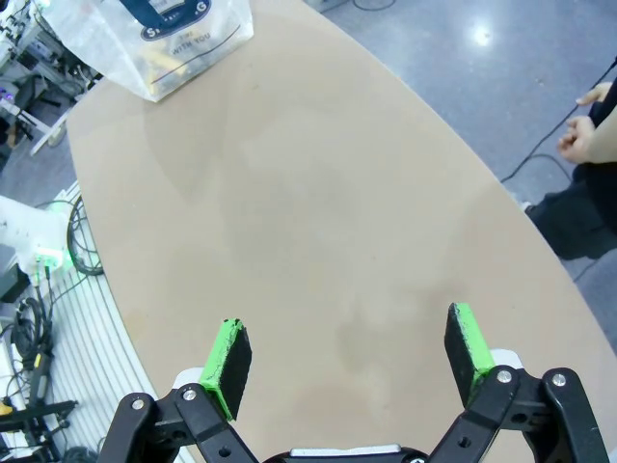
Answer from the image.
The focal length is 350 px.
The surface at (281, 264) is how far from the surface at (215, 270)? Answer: As the crow flies, the surface at (215, 270) to the surface at (281, 264) is 107 millimetres.
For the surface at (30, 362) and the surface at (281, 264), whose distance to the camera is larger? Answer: Between the surface at (30, 362) and the surface at (281, 264), the object deeper in the scene is the surface at (30, 362).
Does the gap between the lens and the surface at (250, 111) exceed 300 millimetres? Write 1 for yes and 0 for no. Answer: 1
